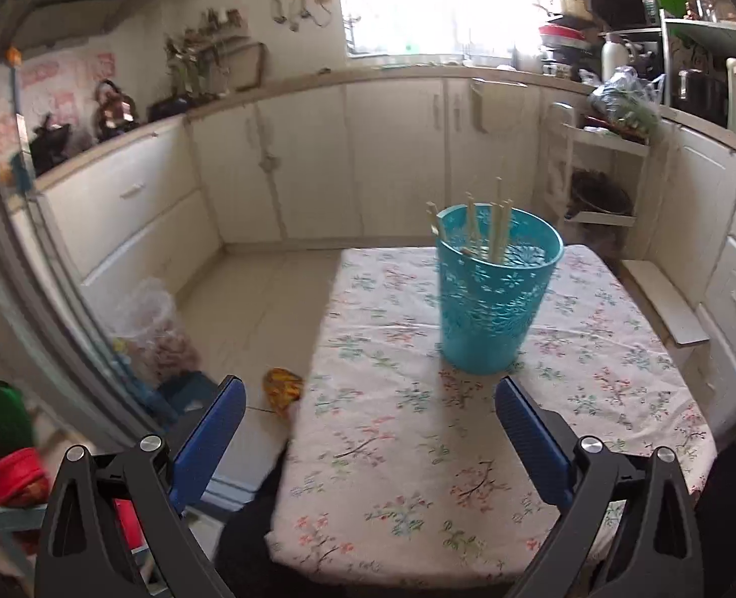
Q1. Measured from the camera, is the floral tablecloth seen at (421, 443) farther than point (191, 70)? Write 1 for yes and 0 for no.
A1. 0

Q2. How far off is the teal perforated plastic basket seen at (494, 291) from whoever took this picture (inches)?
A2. 10

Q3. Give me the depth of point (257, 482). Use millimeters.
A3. 634

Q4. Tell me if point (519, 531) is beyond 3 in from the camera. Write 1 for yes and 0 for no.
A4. 1

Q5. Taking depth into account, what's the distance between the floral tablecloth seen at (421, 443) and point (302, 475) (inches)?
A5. 5

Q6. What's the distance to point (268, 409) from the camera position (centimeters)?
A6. 80

